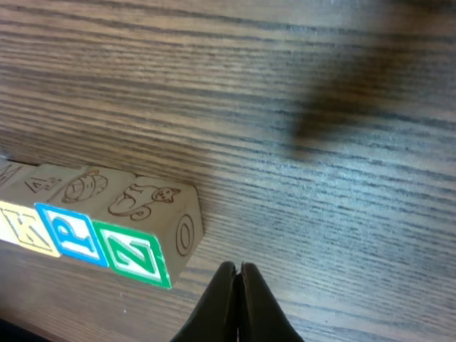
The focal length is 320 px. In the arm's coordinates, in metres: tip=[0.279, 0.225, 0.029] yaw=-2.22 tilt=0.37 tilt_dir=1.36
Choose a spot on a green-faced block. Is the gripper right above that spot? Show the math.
Green-faced block: pixel (130, 246)
Where the gripper would land: (269, 201)
Gap right in the image ≈ -0.045 m
Gap up in the image ≈ -0.012 m
Image right, in the arm's axes = (cos(yaw), sin(yaw)) = (cos(-2.22), sin(-2.22)) = (-0.605, -0.797)
Image up, in the arm's axes = (-sin(yaw), cos(yaw)) = (0.797, -0.605)
Move = gap right · image right + gap up · image up = -0.045 · (-0.605, -0.797) + (-0.012) · (0.797, -0.605) = (0.018, 0.043) m
Target = tip + move = (0.279, 0.225) + (0.018, 0.043) = (0.297, 0.268) m
Length of the move = √(0.018² + 0.043²) = 0.047 m
Lined up (within 0.02 m)? 0.047 ≥ 0.02, so no
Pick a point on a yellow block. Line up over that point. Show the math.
Yellow block: pixel (19, 217)
Where the gripper would land: (269, 201)
Gap right in the image ≈ -0.105 m
Gap up in the image ≈ -0.017 m
Image right, in the arm's axes = (cos(yaw), sin(yaw)) = (cos(-2.22), sin(-2.22)) = (-0.605, -0.797)
Image up, in the arm's axes = (-sin(yaw), cos(yaw)) = (0.797, -0.605)
Move = gap right · image right + gap up · image up = -0.105 · (-0.605, -0.797) + (-0.017) · (0.797, -0.605) = (0.050, 0.094) m
Target = tip + move = (0.279, 0.225) + (0.050, 0.094) = (0.329, 0.319) m
Length of the move = √(0.050² + 0.094²) = 0.106 m
Lined up before the move (within 0.02 m)? 0.106 ≥ 0.02, so no
